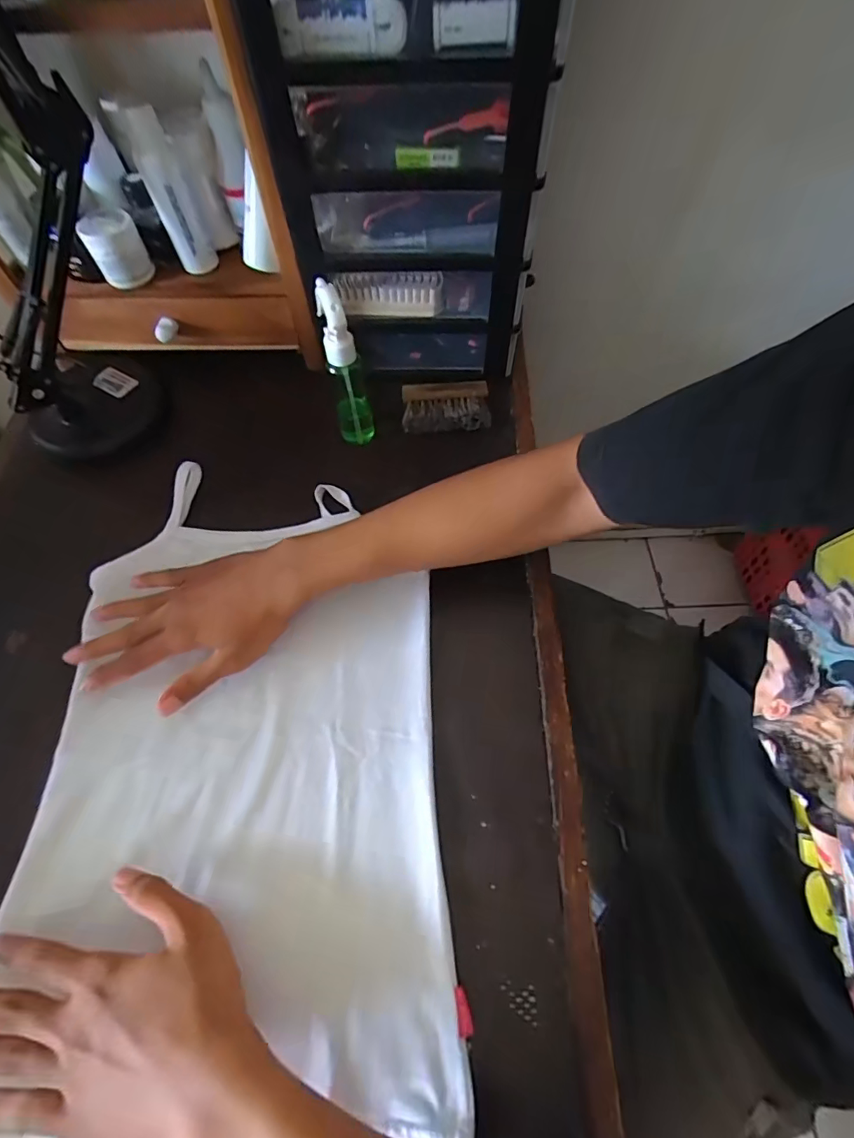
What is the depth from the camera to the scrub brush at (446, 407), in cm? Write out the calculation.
Edge pixels: (403, 410), (488, 405)
True size across the view ≈ 9.3 cm
Size in the image = √((488 − 403)² + (410 − 405)²) = 85 px
Focal length ≈ 490 px
Depth = focal length × true size ÷ size in the image = 490 × 9.3 ÷ 85 = 53.6 cm
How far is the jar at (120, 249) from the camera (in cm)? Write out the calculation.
Edge pixels: (93, 210), (141, 287)
True size across the view ≈ 9.0 cm
Size in the image = √((141 − 93)² + (287 − 210)²) = 91 px
Depth = focal length × true size ÷ size in the image = 490 × 9.0 ÷ 91 = 48.5 cm
